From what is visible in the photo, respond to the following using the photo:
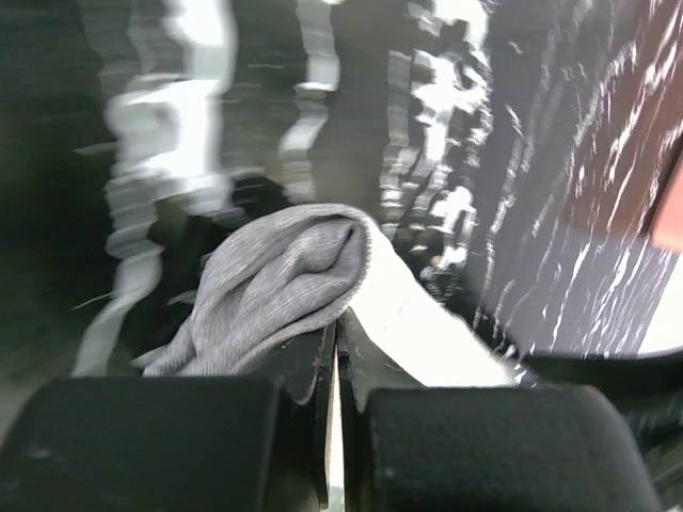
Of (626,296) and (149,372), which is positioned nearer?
(149,372)

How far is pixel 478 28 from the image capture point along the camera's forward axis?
165 mm

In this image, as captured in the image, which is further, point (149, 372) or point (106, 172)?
point (149, 372)

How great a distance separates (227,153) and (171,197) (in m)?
0.020

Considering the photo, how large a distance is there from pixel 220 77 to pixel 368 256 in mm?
64

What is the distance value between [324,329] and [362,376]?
3.3 centimetres

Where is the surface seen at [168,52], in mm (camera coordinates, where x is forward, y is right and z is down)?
(99, -42, -50)

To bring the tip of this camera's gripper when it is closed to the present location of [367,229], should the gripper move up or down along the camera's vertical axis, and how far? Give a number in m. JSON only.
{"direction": "up", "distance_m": 0.029}

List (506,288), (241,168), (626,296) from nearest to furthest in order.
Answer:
(241,168)
(506,288)
(626,296)

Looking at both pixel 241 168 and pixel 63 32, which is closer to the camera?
pixel 63 32

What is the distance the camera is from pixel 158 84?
0.100m

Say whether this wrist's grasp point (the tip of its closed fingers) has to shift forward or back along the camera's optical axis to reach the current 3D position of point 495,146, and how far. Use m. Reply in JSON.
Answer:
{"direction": "forward", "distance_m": 0.051}

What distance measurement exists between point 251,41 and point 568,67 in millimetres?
186

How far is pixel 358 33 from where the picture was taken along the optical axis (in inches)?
5.15

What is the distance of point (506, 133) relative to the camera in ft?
0.666

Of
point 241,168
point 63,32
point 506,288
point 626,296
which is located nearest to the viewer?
point 63,32

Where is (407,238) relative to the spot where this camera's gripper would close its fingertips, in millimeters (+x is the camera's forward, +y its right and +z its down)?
(31, 30, -29)

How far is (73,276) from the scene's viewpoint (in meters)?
0.102

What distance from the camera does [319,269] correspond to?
0.417 feet

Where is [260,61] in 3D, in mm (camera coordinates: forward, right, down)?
(114, -23, -55)

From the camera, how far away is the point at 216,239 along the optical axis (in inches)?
4.86

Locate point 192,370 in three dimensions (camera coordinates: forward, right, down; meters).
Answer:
(0.120, -0.044, 0.032)

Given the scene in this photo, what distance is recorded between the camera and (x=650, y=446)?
19.2cm

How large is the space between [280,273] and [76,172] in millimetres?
56

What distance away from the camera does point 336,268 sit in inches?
5.01

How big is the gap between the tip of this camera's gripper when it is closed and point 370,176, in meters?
0.052

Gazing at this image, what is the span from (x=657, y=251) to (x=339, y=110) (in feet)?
1.704
